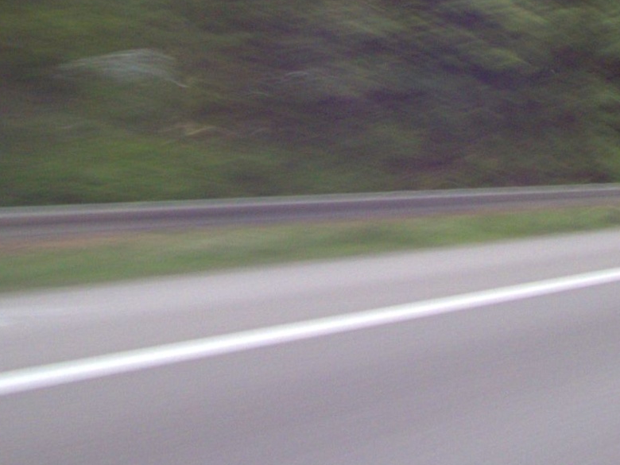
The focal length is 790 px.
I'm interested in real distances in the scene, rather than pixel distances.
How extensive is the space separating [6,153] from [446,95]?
10444mm

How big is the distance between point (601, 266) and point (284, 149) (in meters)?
7.38

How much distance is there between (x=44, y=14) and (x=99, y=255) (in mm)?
4941

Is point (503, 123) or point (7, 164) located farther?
point (503, 123)

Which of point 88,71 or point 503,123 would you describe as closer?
point 88,71

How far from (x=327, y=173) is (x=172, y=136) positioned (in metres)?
3.64

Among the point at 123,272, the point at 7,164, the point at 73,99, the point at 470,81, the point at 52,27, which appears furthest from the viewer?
the point at 470,81

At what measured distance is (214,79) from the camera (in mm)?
15714

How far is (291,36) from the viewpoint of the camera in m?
17.5

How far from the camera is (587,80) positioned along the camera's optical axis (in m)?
22.4

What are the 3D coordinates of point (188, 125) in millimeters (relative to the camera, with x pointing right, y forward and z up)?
(-2288, 14973, 1964)

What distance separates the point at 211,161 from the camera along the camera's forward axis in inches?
570

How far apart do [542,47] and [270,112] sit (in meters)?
8.17

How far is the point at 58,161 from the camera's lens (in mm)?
12740

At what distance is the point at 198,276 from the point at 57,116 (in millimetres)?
5875

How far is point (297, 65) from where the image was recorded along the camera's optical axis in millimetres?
15622

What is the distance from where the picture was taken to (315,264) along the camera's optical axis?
988 centimetres

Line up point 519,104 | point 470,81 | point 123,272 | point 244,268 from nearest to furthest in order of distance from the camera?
1. point 123,272
2. point 244,268
3. point 470,81
4. point 519,104

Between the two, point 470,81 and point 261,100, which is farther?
point 470,81

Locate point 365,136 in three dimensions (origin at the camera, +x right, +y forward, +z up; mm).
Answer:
(1199, 16829, 1988)

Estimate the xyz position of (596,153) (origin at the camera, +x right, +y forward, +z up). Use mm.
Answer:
(8162, 22014, 2156)

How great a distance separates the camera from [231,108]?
17120 millimetres

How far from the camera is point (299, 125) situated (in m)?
16.3
